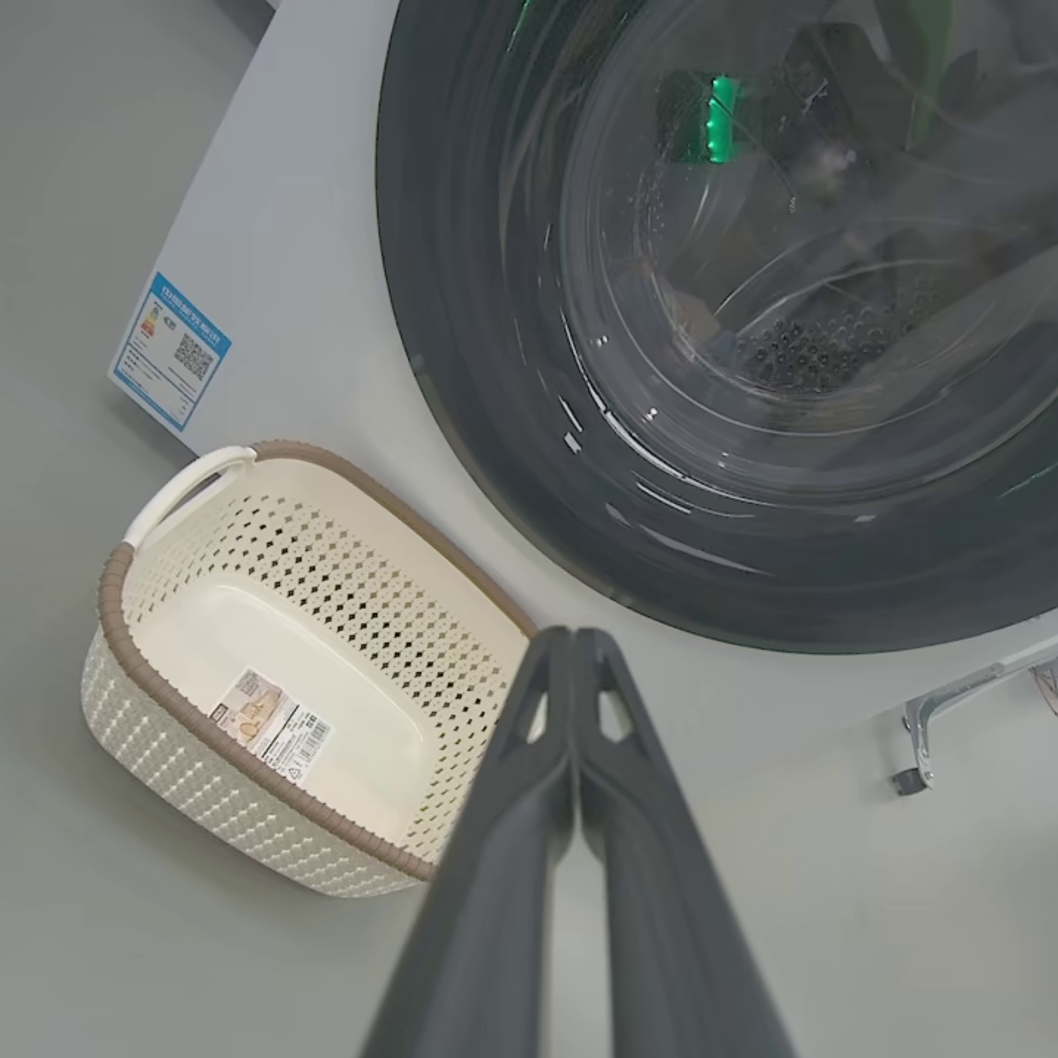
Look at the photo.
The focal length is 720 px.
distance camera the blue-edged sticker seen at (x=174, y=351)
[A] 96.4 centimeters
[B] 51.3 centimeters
[B]
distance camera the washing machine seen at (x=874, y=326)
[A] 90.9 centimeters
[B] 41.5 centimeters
[B]
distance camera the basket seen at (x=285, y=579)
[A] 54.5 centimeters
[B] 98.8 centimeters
[A]
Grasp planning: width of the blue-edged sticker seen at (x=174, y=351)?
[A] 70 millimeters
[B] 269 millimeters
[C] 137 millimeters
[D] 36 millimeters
[A]
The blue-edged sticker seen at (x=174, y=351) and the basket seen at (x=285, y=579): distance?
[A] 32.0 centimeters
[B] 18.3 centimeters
[B]
